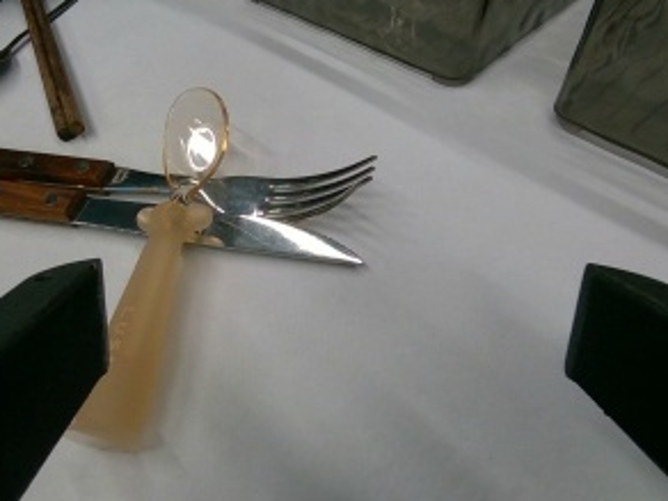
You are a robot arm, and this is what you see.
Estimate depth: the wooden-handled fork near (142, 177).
7.3 inches
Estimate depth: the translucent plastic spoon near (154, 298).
5.7 inches
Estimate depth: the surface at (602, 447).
5.1 inches
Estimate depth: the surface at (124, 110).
8.8 inches
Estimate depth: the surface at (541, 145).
7.7 inches
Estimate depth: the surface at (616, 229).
6.8 inches
